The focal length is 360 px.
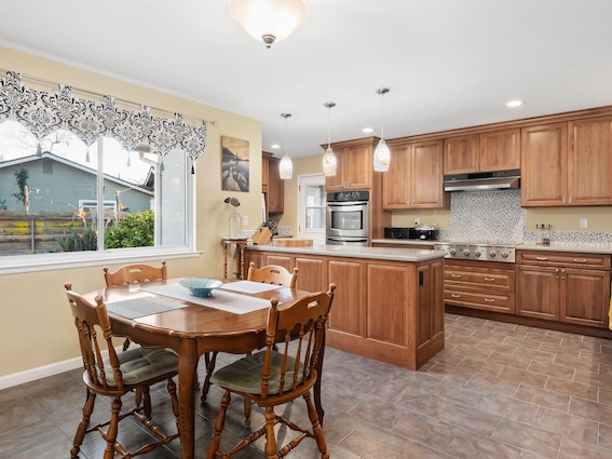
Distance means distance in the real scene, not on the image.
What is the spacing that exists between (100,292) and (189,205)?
5.62 feet

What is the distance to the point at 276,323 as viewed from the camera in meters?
1.49

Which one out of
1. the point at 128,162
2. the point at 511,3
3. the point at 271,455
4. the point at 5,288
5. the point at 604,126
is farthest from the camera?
the point at 604,126

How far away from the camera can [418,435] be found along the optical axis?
203 centimetres

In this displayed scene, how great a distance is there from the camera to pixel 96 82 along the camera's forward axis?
2976 millimetres

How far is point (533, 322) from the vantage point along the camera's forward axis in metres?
4.20

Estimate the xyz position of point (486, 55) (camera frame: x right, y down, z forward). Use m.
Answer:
(1.36, -1.32, 2.80)

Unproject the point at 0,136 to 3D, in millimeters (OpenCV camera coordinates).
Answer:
(-2271, -690, 2624)

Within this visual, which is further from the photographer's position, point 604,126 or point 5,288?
point 604,126

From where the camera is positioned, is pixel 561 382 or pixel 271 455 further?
pixel 561 382

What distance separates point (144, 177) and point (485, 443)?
11.1ft

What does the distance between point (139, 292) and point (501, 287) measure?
3.92 m

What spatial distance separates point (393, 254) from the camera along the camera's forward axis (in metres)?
3.11

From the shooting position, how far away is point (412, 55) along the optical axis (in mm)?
2785

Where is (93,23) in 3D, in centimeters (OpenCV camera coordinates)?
(-137, -133, 229)

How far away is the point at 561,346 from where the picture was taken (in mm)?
3559

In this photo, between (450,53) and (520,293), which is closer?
(450,53)

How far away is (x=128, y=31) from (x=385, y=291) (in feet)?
8.90

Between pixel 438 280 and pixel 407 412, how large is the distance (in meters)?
1.35

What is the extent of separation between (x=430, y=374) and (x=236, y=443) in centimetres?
163

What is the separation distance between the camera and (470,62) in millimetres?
2900

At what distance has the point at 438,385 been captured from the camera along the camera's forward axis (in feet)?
8.76

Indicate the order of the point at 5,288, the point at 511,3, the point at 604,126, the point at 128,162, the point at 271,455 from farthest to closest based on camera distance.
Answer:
the point at 604,126 → the point at 128,162 → the point at 5,288 → the point at 511,3 → the point at 271,455
